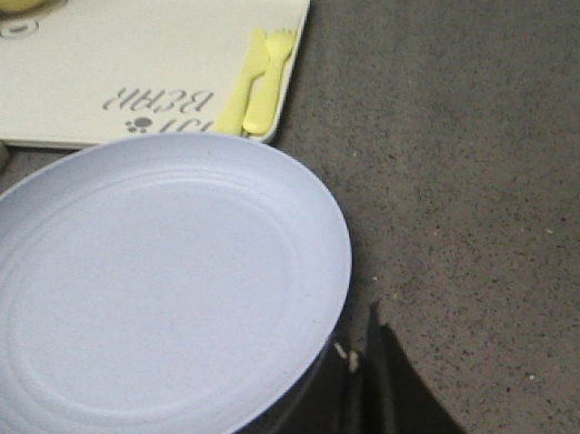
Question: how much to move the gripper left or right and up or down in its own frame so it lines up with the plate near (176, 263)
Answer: Left: 11.2 centimetres and down: 7.0 centimetres.

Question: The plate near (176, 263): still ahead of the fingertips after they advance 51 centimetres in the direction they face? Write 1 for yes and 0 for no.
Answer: 0

